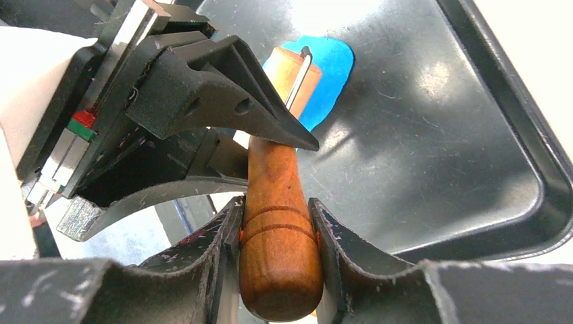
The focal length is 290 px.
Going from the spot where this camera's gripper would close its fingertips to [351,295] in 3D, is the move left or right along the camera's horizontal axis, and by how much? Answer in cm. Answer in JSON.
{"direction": "right", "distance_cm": 1.8}

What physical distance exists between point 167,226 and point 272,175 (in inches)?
13.83

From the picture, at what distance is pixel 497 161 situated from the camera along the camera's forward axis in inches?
7.78

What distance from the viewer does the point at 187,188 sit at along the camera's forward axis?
0.140 m

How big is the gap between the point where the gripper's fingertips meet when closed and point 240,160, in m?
0.047

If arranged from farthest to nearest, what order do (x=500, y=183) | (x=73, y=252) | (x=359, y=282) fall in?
(x=73, y=252) > (x=500, y=183) > (x=359, y=282)

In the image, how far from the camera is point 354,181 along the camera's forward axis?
0.848 feet

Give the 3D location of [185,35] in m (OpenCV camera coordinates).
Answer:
(-0.034, -0.044, 0.099)

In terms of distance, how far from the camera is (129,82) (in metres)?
0.075

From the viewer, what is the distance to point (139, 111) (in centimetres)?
8.0

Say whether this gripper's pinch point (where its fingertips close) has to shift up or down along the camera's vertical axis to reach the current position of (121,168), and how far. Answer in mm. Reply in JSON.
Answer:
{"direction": "up", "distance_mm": 19}

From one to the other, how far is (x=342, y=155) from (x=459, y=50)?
11.6 centimetres

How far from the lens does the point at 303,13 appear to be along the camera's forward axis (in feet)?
0.839

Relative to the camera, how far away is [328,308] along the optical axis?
92mm

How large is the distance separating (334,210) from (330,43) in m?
0.149

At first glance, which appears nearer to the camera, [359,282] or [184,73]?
[359,282]

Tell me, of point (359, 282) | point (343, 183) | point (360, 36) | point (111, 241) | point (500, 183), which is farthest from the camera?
point (111, 241)

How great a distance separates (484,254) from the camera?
200 millimetres

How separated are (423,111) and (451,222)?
0.087m

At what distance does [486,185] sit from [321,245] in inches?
6.40

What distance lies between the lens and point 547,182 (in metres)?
0.182

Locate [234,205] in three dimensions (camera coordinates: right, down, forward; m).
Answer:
(-0.023, 0.018, 0.127)

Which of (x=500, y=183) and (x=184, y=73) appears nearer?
(x=184, y=73)

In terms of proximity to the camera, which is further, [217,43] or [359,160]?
[359,160]

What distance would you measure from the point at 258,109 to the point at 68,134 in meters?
0.066

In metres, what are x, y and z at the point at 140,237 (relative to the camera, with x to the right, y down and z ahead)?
(-0.239, 0.121, 0.475)

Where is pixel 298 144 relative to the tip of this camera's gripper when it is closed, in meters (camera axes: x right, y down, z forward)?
(0.010, -0.032, 0.014)
